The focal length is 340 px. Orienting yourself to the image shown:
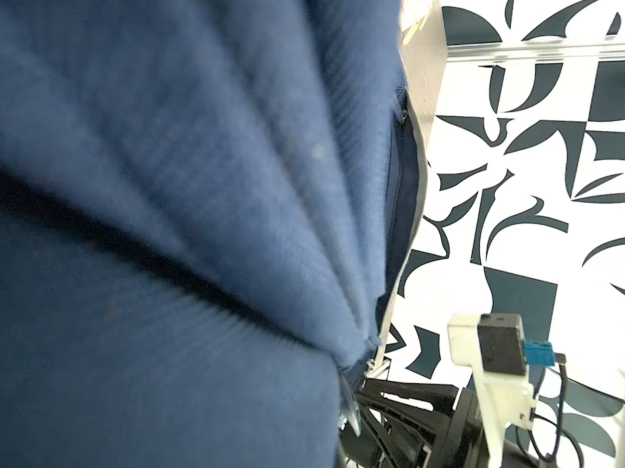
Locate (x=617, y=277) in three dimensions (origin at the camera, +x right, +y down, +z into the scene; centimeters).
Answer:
(58.6, 7.7, 69.6)

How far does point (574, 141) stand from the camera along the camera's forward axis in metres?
0.751

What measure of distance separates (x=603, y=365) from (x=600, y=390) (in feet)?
0.147

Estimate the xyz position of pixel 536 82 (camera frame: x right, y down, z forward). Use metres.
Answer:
(0.515, -0.329, 0.795)

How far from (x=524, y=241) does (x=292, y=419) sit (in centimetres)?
83.9

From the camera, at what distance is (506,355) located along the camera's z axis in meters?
0.229

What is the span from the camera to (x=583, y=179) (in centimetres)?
73.7

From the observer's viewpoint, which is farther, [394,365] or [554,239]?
[394,365]

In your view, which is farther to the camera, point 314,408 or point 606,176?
point 606,176

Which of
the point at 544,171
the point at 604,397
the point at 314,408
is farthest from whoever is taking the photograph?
the point at 544,171

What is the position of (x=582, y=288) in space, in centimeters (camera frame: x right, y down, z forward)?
(53.6, 10.0, 71.7)

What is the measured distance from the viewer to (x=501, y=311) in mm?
772

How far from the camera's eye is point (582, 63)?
76.2cm

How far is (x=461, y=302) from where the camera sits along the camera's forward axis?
0.807m

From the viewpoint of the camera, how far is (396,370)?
0.850 meters

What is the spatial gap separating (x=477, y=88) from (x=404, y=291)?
19.88 inches

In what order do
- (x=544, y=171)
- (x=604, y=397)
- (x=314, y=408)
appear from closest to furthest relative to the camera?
(x=314, y=408) → (x=604, y=397) → (x=544, y=171)

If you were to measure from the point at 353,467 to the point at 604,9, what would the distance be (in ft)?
3.001

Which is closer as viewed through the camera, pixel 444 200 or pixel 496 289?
pixel 496 289

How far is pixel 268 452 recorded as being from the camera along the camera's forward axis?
67 mm

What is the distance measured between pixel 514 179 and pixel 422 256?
0.259 m

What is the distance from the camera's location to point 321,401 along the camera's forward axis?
7.5 cm

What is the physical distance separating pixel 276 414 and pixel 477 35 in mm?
961
